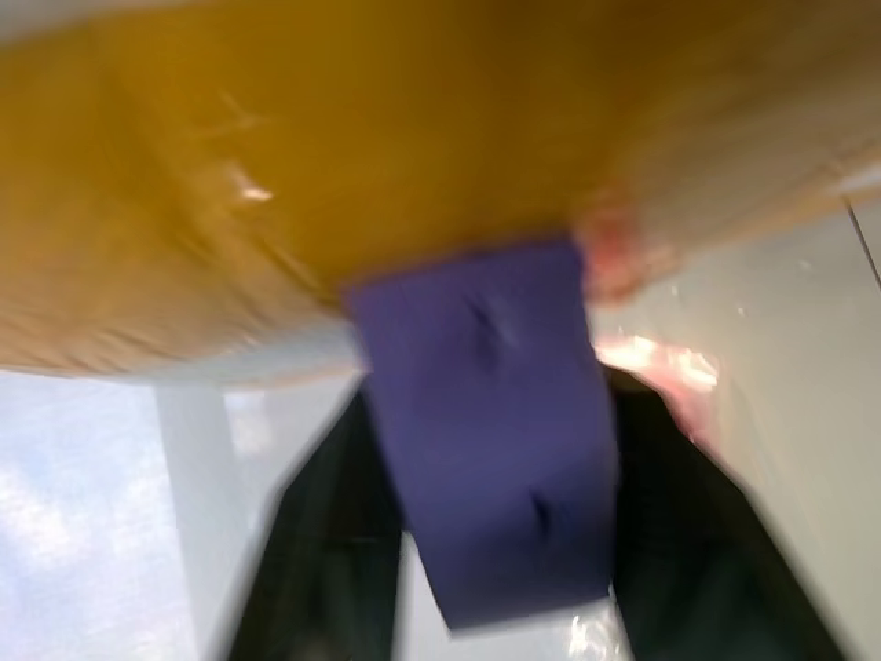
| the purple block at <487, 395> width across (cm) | 2.7 |
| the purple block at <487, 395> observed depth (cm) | 6.3 |
